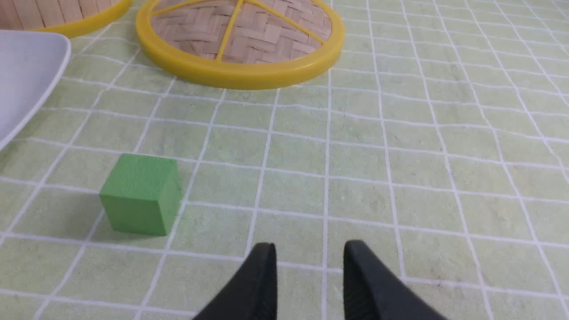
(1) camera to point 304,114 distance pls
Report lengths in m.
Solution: 0.351
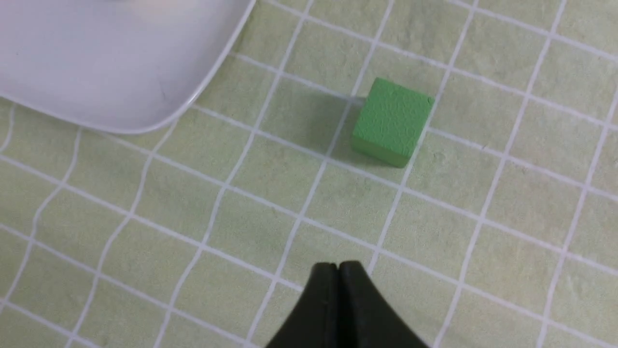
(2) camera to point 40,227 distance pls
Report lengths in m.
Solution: 0.270
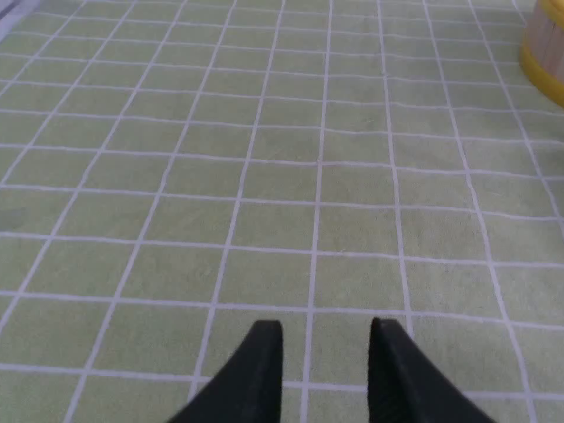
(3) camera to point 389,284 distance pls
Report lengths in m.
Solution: 0.272
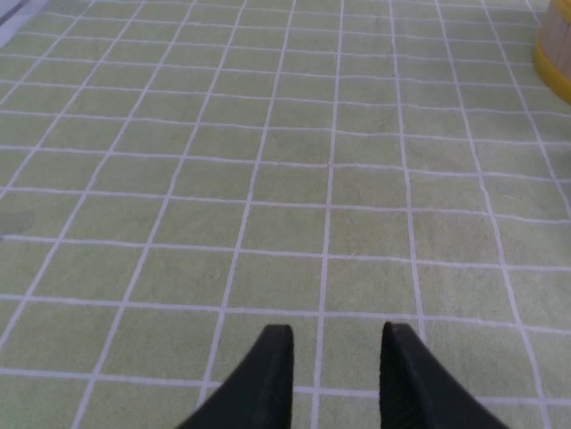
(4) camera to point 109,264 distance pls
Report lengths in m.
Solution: 0.287
